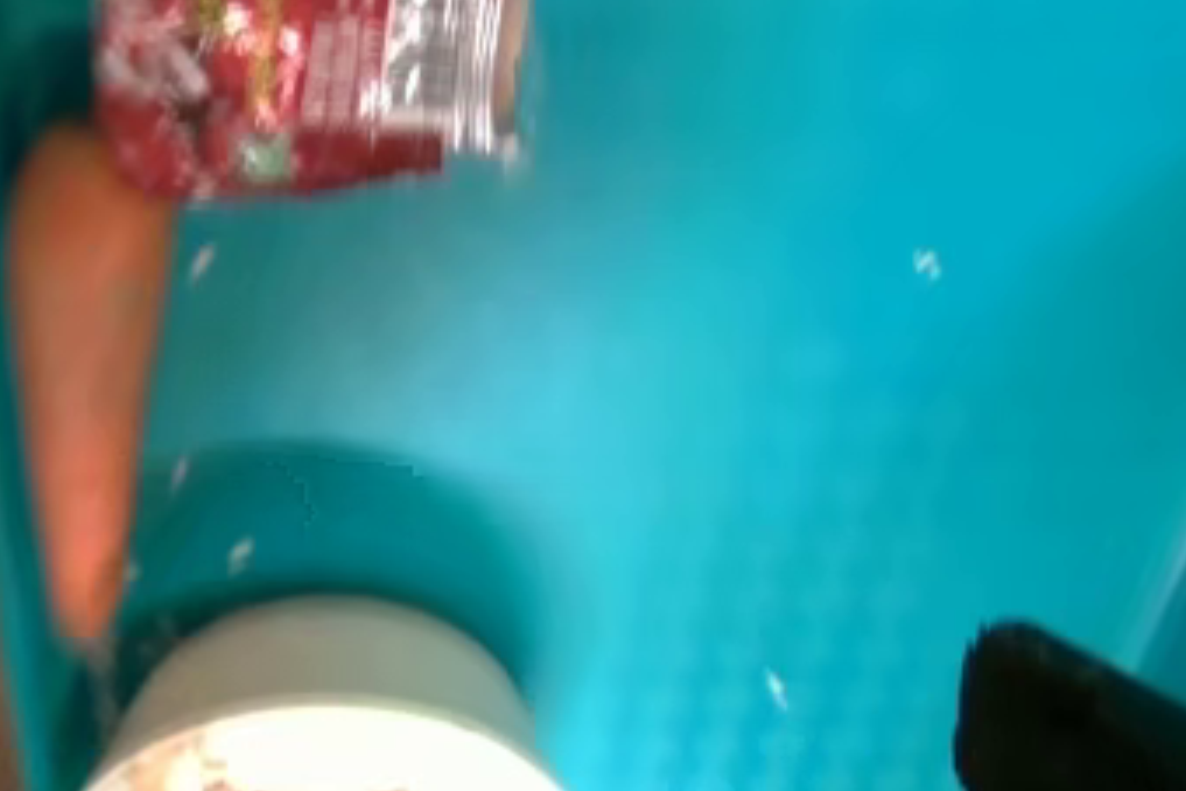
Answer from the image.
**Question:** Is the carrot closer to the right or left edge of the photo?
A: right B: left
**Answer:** B

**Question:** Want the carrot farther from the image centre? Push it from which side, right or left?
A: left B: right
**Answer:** B

